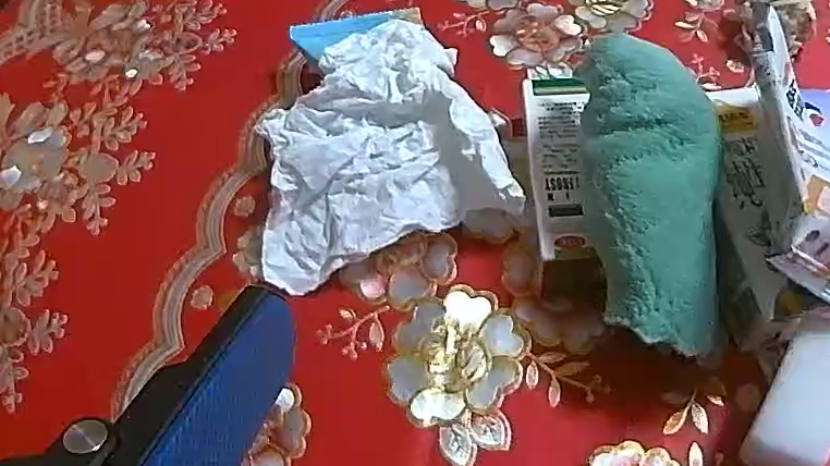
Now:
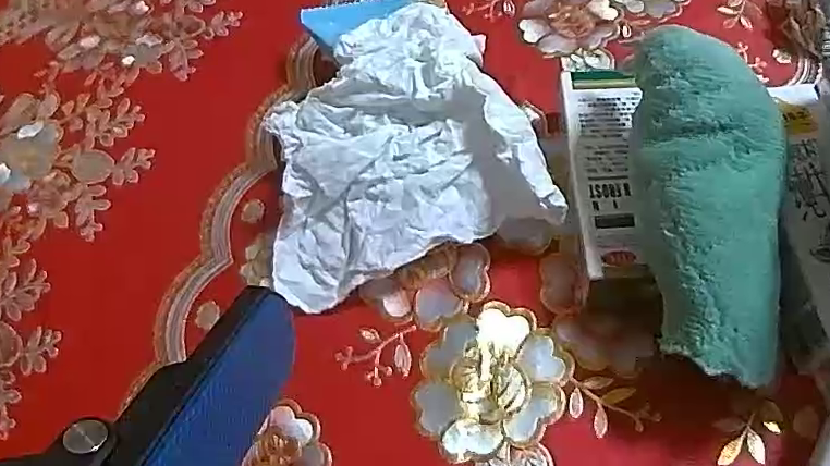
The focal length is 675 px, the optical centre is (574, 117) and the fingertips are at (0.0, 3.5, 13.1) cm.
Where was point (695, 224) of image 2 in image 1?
[632, 206]
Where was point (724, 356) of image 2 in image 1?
[661, 326]
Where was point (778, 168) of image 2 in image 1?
[710, 159]
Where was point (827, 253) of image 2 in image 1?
[762, 237]
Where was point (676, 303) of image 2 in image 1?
[617, 278]
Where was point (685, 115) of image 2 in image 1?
[624, 111]
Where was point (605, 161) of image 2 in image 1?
[560, 158]
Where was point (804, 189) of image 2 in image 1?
[742, 181]
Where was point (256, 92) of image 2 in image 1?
[249, 101]
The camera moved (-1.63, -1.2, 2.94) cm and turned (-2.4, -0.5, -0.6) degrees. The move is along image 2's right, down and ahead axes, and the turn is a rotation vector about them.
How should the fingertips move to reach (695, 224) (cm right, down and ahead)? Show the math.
Same point in image 1: (632, 206)
Lens distortion: small
Corrected for the turn = (632, 206) rotated by (2.4, 0.5, 0.6) degrees = (637, 178)
Disparity in x = 637 − 695 = -58 px
Pixels from centre = 637 − 574 = 63 px
Depth = (focal length × move right − pixels from centre × move ahead) / disparity = (675 × (-1.63) − 63 × 2.94) / (-58) = (-1100.25 − 185.22) / (-58) = -1285.47 / (-58) = 22.2 cm
Right of the camera ≈ 4.1 cm
Down from the camera ≈ 3.6 cm
From the fingertips = (right, down, depth) − fingertips = (4.1, 3.6, 22.2) − (0.0, 3.5, 13.1) = (4.1, 0.1, 9.1) cm
Between the fingers? no
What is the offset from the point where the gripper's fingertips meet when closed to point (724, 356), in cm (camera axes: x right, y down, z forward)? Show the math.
Same point in image 1: (661, 326)
Lens distortion: too large to triangulate
Estimated depth ≈ 20.3 cm
Right of the camera ≈ 4.8 cm
Down from the camera ≈ 7.7 cm
From the fingertips = (right, down, depth) − fingertips = (4.8, 7.7, 20.3) − (0.0, 3.5, 13.1) = (4.8, 4.2, 7.2) cm
Between the fingers? no
